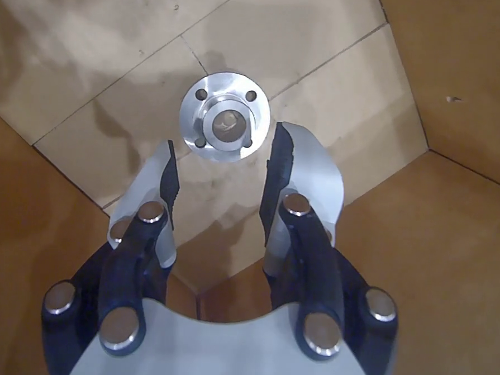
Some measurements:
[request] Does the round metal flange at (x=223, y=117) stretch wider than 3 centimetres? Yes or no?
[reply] yes
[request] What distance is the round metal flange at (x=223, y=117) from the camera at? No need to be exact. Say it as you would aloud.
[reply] seventeen centimetres
